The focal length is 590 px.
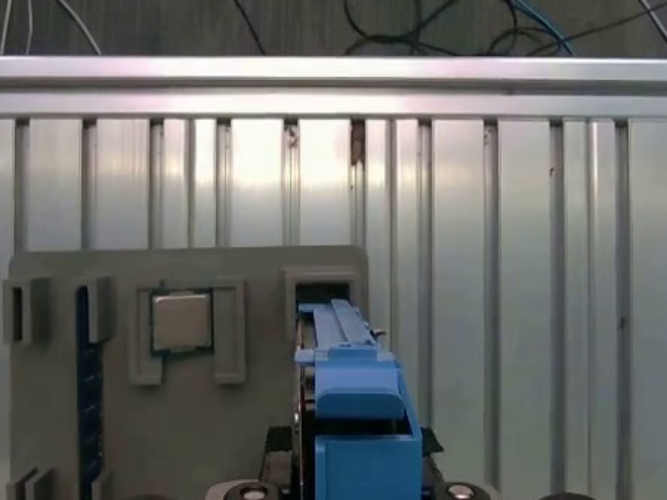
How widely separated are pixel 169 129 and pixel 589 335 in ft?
0.93

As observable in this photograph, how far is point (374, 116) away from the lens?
13.85 inches

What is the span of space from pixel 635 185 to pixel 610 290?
0.07 metres

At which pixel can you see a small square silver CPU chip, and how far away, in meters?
(181, 318), 0.328 meters

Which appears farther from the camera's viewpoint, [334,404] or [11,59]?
[11,59]

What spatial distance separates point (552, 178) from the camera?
1.195ft

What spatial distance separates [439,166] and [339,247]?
7.9 cm

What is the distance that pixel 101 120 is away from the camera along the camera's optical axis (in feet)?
1.12

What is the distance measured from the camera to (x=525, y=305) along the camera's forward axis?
359 mm

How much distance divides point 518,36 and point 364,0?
1.078 feet

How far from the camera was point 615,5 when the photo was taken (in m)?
1.23

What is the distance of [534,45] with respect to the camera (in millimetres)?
1220

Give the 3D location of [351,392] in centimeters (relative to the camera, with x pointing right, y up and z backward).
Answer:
(0.4, -2.9, -12.2)

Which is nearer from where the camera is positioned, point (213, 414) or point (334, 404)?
point (334, 404)

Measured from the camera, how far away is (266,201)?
349 mm

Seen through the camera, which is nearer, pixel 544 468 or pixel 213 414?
pixel 213 414

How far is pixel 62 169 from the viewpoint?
1.119ft

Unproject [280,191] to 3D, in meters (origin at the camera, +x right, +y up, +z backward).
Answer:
(-0.032, 0.035, -0.349)
